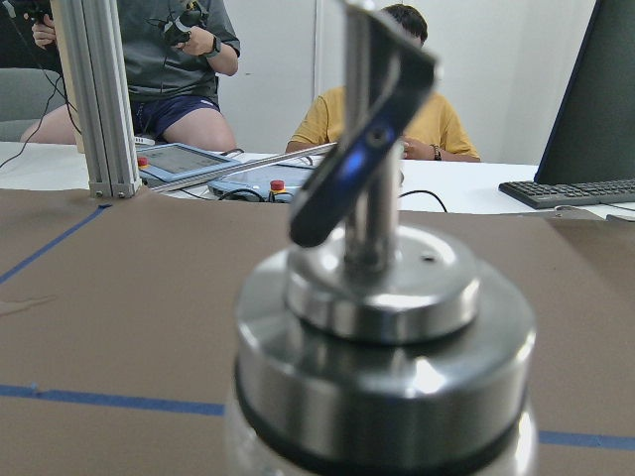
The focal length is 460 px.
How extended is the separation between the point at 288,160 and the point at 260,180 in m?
0.157

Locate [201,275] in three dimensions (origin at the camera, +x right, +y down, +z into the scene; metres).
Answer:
(-0.121, 0.040, 0.476)

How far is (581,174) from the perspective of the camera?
68.1 centimetres

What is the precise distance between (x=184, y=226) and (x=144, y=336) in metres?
0.229

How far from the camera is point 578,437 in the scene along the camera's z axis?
0.970ft

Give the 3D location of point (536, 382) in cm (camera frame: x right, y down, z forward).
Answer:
(16.2, 10.9, 34.2)

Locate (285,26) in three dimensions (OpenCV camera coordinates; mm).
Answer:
(-168, -1055, 2299)

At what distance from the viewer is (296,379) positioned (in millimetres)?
120

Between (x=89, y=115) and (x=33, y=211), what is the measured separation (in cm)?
15.1

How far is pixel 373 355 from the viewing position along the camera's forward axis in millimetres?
122

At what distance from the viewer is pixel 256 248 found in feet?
1.757

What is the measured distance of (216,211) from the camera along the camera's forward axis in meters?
0.636

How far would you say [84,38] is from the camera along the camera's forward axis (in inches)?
22.55

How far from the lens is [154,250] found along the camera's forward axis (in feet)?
1.715

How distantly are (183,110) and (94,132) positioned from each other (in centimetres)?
100.1

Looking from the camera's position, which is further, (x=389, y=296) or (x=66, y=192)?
(x=66, y=192)

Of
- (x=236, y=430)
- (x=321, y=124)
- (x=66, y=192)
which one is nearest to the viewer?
(x=236, y=430)

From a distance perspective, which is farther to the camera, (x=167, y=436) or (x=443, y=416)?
(x=167, y=436)

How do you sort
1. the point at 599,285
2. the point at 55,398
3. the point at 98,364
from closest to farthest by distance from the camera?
the point at 55,398, the point at 98,364, the point at 599,285

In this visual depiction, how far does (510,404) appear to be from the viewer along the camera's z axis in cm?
12.6

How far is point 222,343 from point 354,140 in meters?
0.289

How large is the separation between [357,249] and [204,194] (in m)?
0.851
